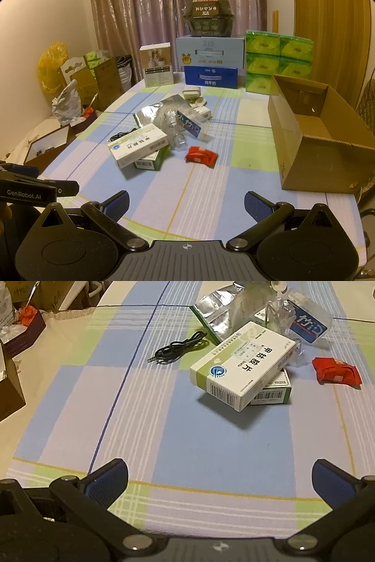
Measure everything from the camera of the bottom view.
Comparing the checked table at 223,439 and the silver foil bag at 227,309, the more distant object is the silver foil bag.
From where the picture was taken, the green-edged box at 274,394 is about 32.5cm away.
The 3D distance between the silver foil bag at 227,309 and the green-edged box at 274,394 comes to 16.7cm.
From the lens, the white medicine box at 242,365 is about 30.7cm away.
